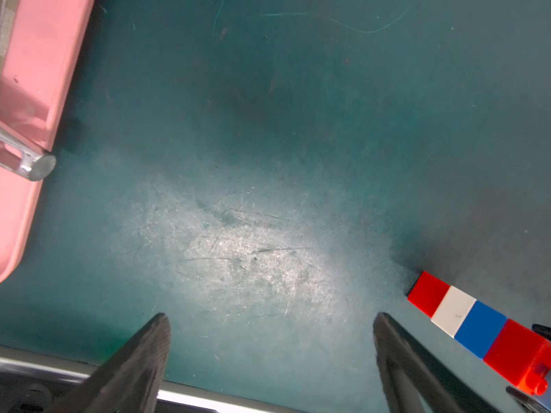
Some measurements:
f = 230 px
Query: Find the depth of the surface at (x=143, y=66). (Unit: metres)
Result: 0.142 metres
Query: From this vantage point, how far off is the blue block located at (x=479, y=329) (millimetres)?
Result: 167 millimetres
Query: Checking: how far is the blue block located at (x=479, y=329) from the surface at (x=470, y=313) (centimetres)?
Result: 1.1 centimetres
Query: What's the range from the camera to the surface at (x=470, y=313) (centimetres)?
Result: 17.6 centimetres
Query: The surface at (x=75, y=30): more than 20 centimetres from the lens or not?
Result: no
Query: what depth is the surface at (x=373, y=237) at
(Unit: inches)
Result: 8.1 inches
